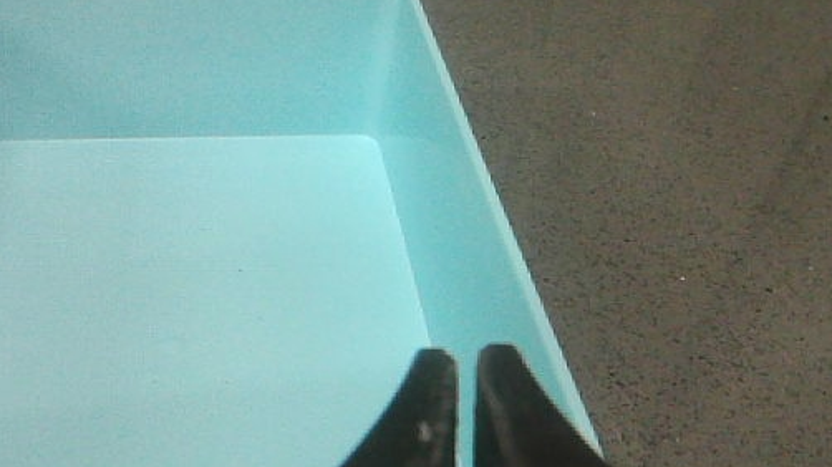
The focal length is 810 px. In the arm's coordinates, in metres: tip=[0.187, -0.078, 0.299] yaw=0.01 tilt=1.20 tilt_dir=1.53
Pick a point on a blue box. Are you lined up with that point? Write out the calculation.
Blue box: at (216, 196)
Where the gripper would land if lowered vertically: below the image
Offset right in the image ≈ -0.099 m
Offset up in the image ≈ 0.254 m
Image right, in the arm's axes = (cos(yaw), sin(yaw)) = (cos(0.01), sin(0.01)) = (1.000, 0.010)
Image up, in the arm's axes = (-sin(yaw), cos(yaw)) = (-0.010, 1.000)
Move = offset right × image right + offset up × image up = -0.099 × (1.000, 0.010) + 0.254 × (-0.010, 1.000) = (-0.102, 0.253) m
Target = tip + move = (0.187, -0.078) + (-0.102, 0.253) = (0.085, 0.175) m
Length of the move = √((-0.102)² + 0.253²) = 0.273 m
Lined up (within 0.02 m)? 0.273 ≥ 0.02, so no
